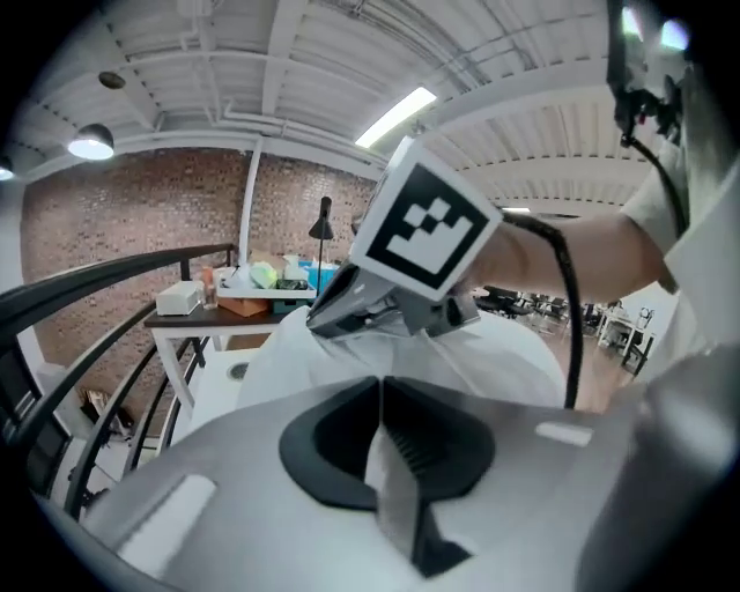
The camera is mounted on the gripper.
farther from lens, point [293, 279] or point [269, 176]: Point [269, 176]
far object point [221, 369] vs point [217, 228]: Point [217, 228]
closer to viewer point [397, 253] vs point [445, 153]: Point [397, 253]
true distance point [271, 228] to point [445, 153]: 317cm
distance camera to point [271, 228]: 230cm
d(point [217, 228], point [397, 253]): 300cm
